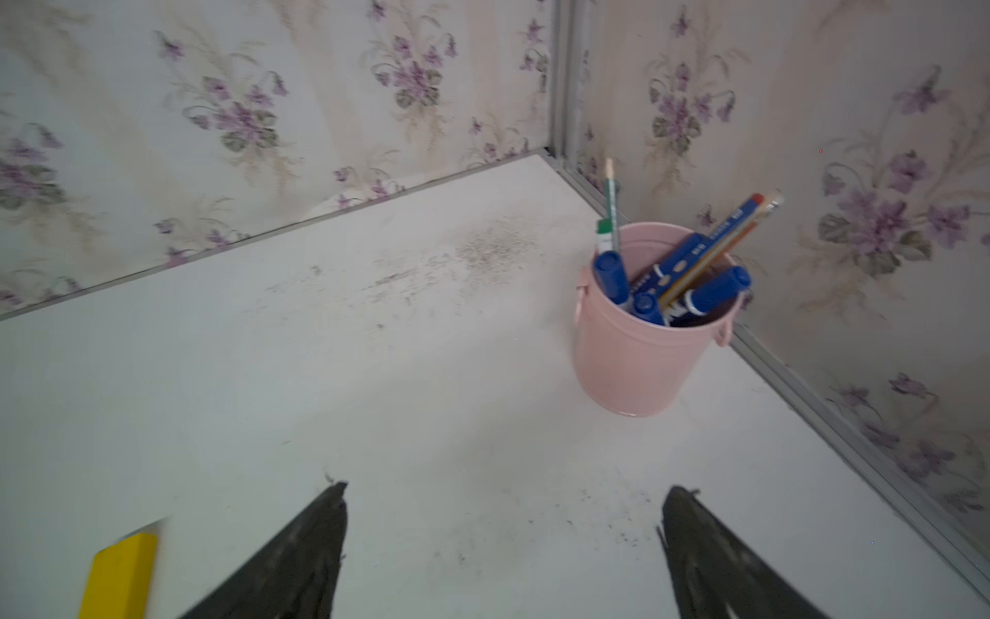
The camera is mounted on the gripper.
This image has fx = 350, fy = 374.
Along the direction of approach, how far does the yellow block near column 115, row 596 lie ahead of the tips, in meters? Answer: Approximately 0.060 meters.
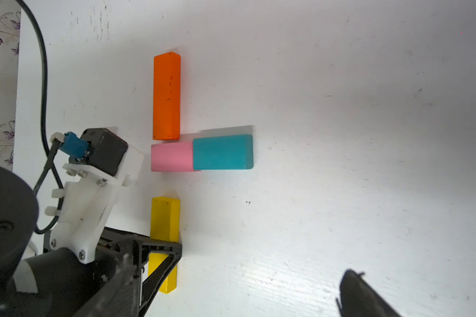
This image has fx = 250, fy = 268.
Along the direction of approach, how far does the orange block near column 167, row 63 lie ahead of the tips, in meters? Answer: Approximately 0.208 meters.
